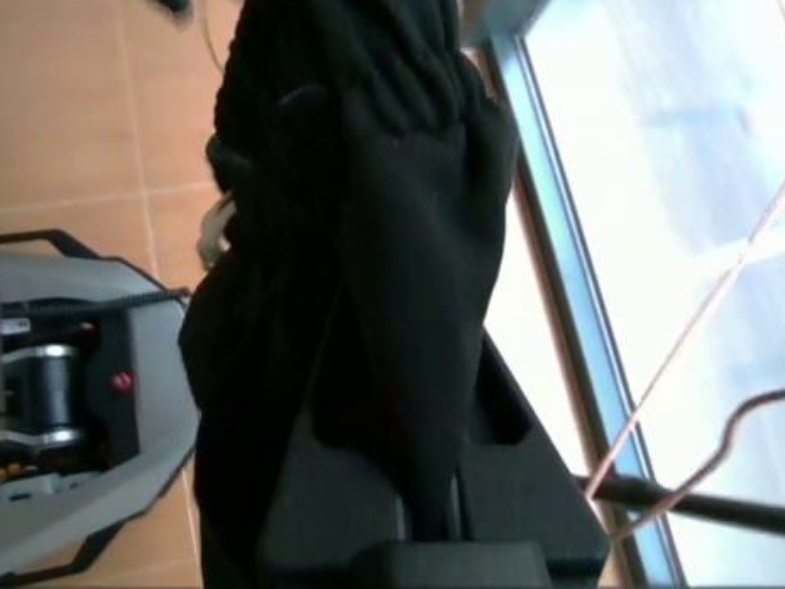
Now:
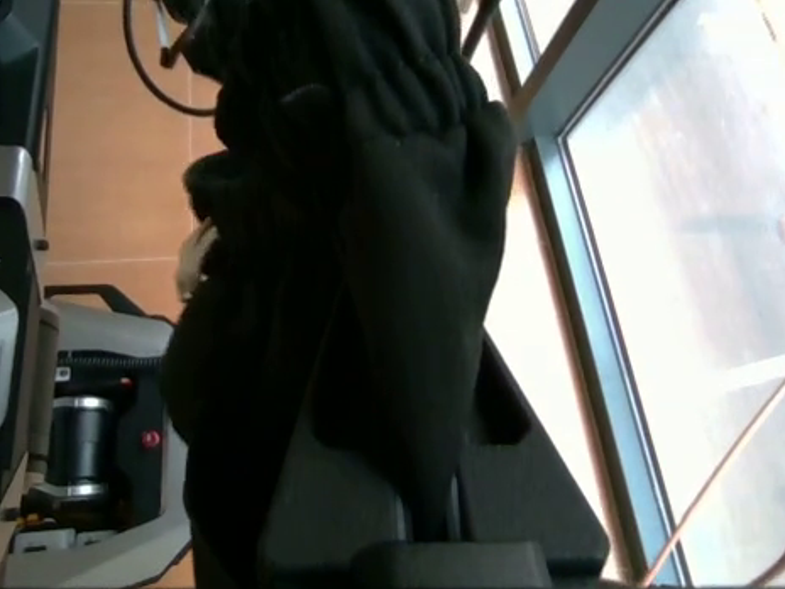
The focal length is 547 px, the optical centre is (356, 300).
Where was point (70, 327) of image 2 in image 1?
[16, 277]
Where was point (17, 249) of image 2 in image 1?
out of view
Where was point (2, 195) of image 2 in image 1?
out of view
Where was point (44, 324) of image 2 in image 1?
out of view
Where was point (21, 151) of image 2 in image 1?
out of view
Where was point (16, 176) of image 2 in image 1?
out of view
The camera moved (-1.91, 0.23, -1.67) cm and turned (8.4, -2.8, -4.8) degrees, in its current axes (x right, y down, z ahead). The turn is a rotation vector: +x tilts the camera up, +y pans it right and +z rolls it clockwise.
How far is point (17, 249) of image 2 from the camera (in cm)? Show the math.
Match in image 1: out of view, so can't triangulate
Depth ≈ 44.1 cm
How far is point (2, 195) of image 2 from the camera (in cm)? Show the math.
Match in image 1: out of view, so can't triangulate
Depth ≈ 42.2 cm
